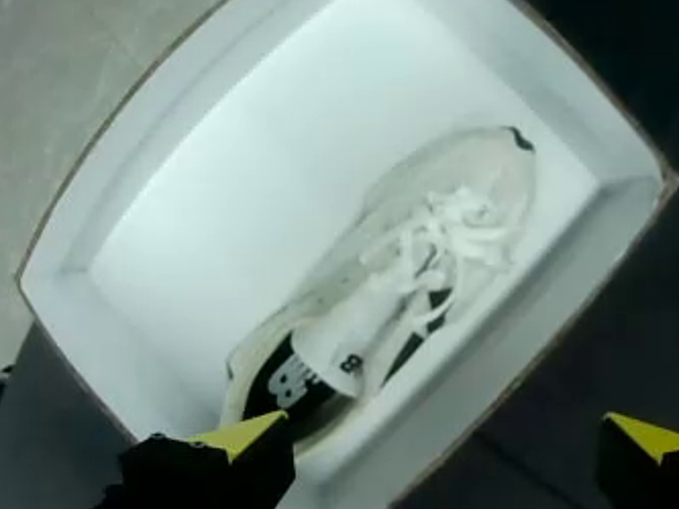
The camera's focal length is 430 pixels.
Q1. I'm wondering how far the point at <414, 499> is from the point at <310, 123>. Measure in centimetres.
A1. Approximately 33.2 centimetres.

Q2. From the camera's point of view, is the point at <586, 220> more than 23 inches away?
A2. No.

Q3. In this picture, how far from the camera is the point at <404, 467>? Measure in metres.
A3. Approximately 0.254 metres.

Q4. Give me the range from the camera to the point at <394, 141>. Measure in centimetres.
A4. Approximately 32.8 centimetres.

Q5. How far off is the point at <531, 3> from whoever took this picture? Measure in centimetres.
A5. Approximately 31.7 centimetres.

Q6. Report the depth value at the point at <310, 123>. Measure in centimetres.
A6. Approximately 33.2 centimetres.

